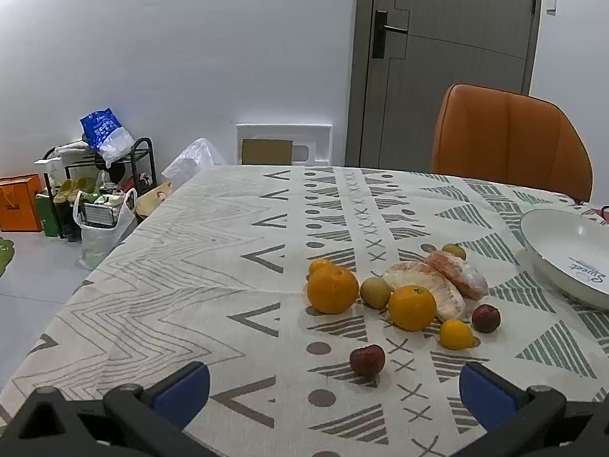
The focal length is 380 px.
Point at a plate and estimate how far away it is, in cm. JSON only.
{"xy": [594, 264], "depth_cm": 40.5}
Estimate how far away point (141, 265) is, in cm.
34.6
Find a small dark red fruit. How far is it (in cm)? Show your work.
Location: (366, 361)
Endpoints: (351, 367), (385, 357)
Span in pixels = √((385 - 351)² + (367 - 357)²) = 35 px
Actual span ≈ 2.4 cm
Depth = focal length × actual span / span in pixels = 380 × 2.4 / 35 = 26.1 cm
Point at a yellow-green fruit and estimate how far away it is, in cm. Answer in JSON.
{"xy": [375, 291], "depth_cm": 31.5}
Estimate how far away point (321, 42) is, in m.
1.446
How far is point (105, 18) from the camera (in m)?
1.271
